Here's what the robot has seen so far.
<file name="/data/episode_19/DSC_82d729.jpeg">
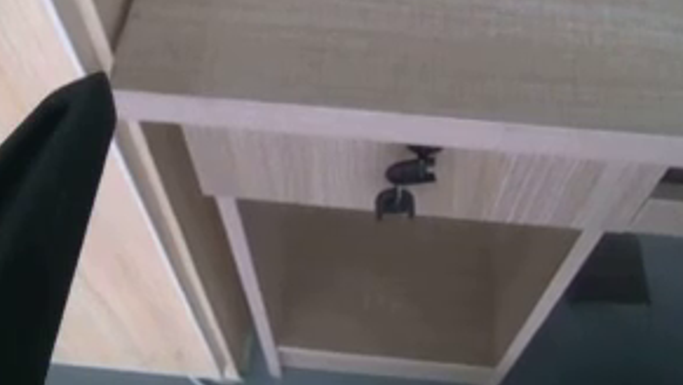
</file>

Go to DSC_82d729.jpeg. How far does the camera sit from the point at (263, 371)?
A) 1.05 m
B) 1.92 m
A
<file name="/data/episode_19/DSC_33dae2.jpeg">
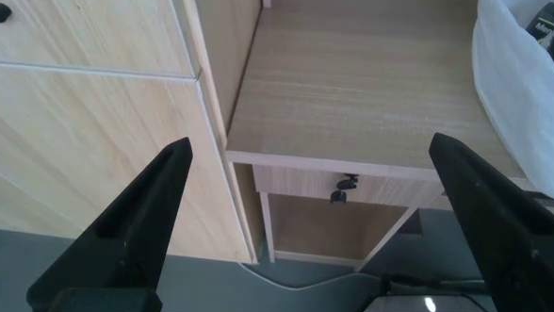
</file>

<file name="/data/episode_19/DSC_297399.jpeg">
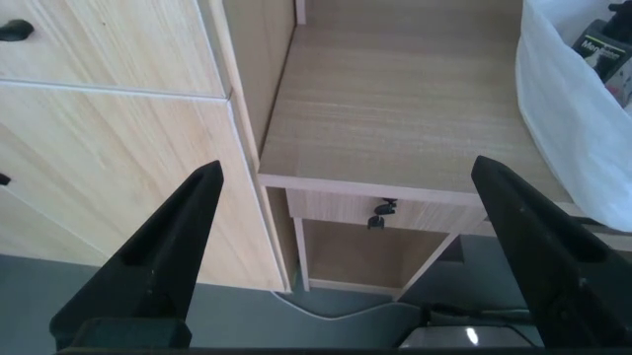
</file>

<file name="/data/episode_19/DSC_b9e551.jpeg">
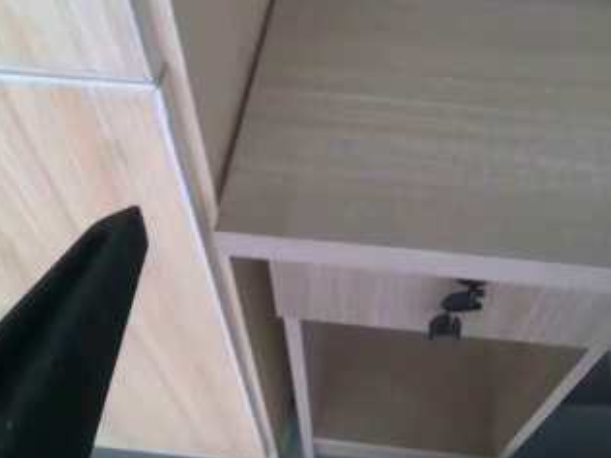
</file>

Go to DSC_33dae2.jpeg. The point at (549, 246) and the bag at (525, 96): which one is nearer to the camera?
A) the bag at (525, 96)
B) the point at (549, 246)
B
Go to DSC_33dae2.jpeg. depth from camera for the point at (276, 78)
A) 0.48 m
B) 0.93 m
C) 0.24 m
A
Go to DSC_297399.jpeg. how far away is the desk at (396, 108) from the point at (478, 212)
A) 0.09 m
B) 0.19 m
B
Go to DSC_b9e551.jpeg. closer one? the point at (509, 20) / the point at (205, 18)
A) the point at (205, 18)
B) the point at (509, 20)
A
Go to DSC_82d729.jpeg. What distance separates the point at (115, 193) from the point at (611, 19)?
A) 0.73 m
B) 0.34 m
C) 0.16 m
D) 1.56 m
B
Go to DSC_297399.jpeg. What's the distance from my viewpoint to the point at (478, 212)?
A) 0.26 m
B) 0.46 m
B
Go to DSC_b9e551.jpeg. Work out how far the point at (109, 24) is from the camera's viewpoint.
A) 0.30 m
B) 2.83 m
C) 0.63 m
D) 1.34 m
A
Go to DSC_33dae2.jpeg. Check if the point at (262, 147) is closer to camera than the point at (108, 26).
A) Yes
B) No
B
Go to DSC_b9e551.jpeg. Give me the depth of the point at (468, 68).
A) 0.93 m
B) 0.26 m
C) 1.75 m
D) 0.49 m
D
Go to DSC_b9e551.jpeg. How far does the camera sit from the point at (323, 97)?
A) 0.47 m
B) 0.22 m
A
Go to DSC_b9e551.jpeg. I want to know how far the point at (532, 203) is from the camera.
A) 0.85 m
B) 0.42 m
B
